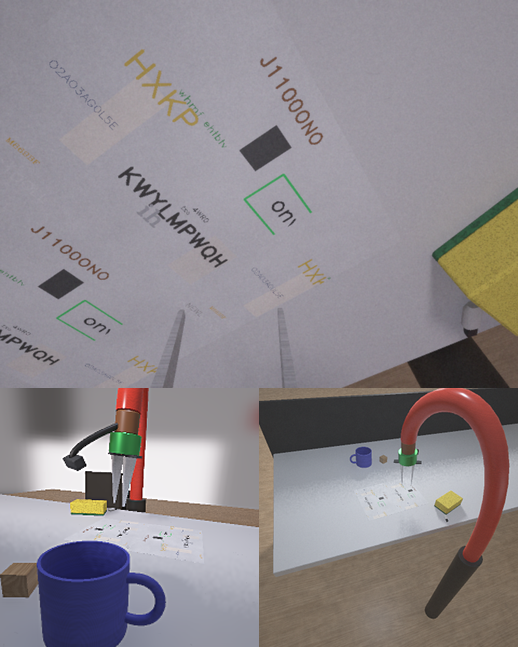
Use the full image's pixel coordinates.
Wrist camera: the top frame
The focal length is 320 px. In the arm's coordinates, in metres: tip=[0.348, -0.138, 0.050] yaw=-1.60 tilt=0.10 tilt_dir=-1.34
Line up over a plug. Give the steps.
Plug: at (471, 318)
Where the gripper would land: (227, 221)
Error right in the image: about 0.185 m
Error up in the image: about -0.104 m
Image right, in the arm's axes = (cos(yaw), sin(yaw)) = (cos(-1.60), sin(-1.60)) = (-0.029, -1.000)
Image up, in the arm's axes = (-sin(yaw), cos(yaw)) = (1.000, -0.029)
Move = error right * image right + error up * image up = 0.185 * (-0.029, -1.000) + (-0.104) * (1.000, -0.029) = (-0.109, -0.182) m
New position = tip + move = (0.348, -0.138) + (-0.109, -0.182) = (0.239, -0.320) m
Length of the move = sqrt((-0.109)^2 + (-0.182)^2) = 0.212 m
Lined up before moving (within 0.02 m)? 0.212 >= 0.02, so no
